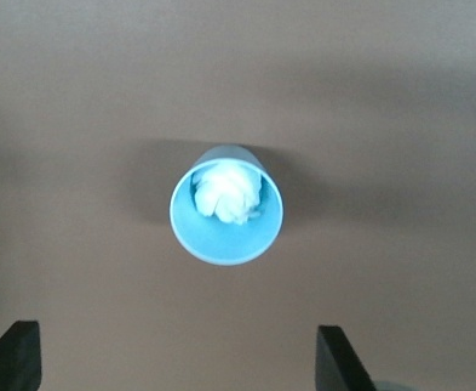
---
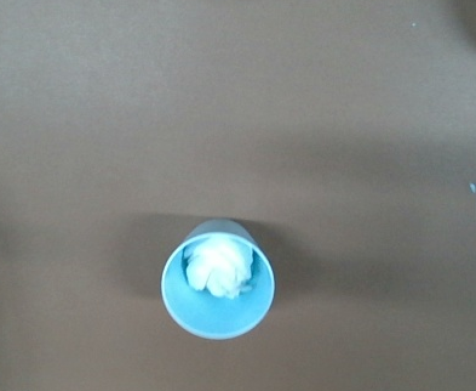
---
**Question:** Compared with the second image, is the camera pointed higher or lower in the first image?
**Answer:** lower

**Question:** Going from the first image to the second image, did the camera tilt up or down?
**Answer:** up

